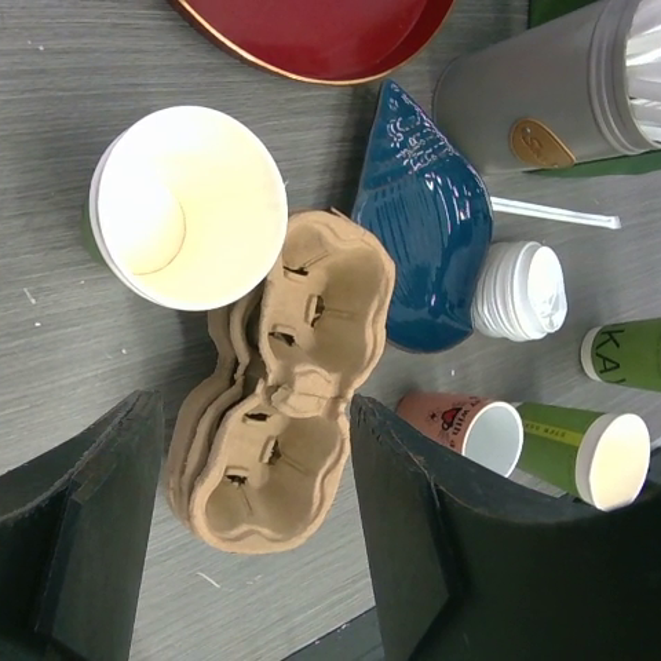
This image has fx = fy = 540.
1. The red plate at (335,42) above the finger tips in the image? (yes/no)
Yes.
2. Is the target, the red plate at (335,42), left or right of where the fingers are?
Right.
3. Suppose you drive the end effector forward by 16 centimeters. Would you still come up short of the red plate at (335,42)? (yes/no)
Yes.
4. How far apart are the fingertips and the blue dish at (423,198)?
33.6 centimeters.
